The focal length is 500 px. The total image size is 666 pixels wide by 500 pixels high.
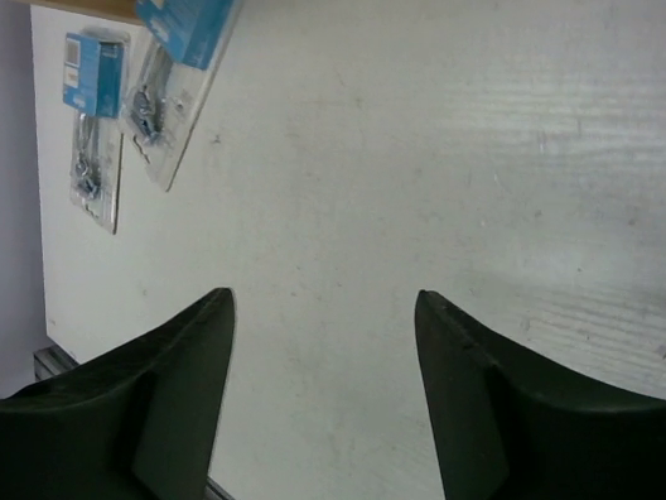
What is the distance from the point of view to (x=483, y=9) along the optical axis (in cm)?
22.2

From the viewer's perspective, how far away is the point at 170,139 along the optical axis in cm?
40.9

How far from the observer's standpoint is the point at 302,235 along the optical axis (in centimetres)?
32.1

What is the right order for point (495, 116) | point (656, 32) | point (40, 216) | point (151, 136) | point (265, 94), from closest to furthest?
point (656, 32) → point (495, 116) → point (265, 94) → point (151, 136) → point (40, 216)

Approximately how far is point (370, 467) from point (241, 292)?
5.94 inches

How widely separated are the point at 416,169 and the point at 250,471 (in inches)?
10.84

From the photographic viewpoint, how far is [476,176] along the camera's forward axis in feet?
0.776

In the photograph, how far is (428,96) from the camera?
0.811 feet

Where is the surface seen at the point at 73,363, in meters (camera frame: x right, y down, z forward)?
(-0.339, 0.147, 0.647)

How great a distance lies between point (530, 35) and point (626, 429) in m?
0.206

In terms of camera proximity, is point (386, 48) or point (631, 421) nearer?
point (631, 421)

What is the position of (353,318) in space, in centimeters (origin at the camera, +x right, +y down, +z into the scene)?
(1.2, 4.1, 30.0)

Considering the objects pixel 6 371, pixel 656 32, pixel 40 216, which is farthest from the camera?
pixel 6 371

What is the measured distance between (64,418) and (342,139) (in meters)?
0.250

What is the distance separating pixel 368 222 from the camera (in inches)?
11.15

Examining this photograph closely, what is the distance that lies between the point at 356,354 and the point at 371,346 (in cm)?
1.3

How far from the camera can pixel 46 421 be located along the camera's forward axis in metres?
0.051

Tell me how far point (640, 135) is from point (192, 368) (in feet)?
0.603

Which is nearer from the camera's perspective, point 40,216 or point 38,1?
point 38,1

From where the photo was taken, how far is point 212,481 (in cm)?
43.3

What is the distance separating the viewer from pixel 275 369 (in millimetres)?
356

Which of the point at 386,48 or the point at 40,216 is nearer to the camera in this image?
the point at 386,48

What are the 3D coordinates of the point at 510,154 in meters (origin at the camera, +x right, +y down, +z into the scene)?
(0.080, -0.043, 0.224)
